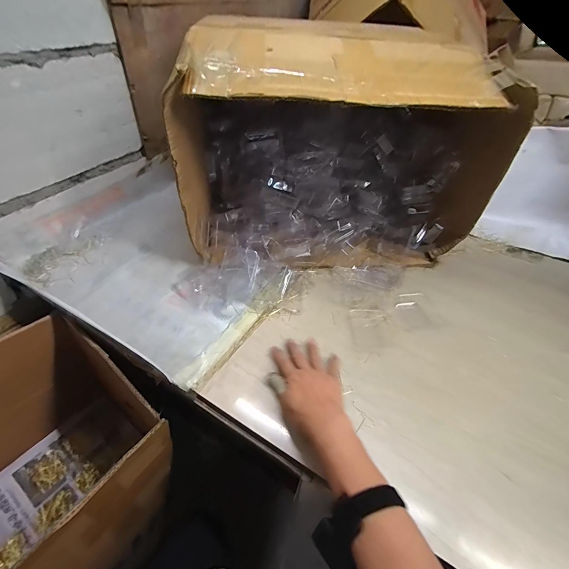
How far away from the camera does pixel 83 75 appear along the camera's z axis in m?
0.613

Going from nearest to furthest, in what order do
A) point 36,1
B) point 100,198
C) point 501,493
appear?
1. point 501,493
2. point 36,1
3. point 100,198

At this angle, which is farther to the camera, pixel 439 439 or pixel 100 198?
pixel 100 198

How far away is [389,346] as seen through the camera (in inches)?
21.57

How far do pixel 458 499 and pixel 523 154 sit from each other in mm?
888

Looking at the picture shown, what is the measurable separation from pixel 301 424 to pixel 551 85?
2.298 m

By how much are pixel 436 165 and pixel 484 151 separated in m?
0.157

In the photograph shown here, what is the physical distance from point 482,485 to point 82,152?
920 millimetres

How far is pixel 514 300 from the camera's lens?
670 millimetres

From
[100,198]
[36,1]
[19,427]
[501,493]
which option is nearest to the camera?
[501,493]

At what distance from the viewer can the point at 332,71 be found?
505mm

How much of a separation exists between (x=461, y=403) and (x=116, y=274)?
2.169 feet

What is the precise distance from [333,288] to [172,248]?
1.239 ft

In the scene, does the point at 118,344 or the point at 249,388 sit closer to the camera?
the point at 249,388

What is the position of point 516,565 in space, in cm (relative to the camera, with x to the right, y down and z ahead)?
(24.9, 30.2, 33.3)

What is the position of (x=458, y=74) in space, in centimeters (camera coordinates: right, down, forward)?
(29.5, -35.6, 52.7)

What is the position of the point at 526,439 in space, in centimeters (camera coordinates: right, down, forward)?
(34.2, 21.9, 43.8)

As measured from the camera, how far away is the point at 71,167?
66.8 centimetres

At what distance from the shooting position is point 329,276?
662mm

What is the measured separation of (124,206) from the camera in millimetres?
799

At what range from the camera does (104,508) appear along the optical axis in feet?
1.365

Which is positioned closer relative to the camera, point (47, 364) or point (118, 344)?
point (118, 344)

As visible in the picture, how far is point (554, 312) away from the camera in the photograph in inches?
25.50
